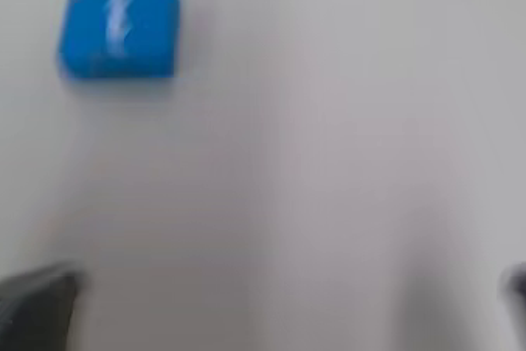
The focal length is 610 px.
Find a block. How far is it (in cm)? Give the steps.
Pixel: (121, 17)
Opposite edges: (64, 24), (179, 24)
Size in pixels = 179 - 64 = 115 px
True size ~ 3.1 cm
Distance from the camera = focal length * true size / size in pixels = 610 * 3.1 / 115 = 16.4 cm
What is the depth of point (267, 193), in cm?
14.9
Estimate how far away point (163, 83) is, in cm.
16.5
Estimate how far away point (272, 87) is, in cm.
16.2
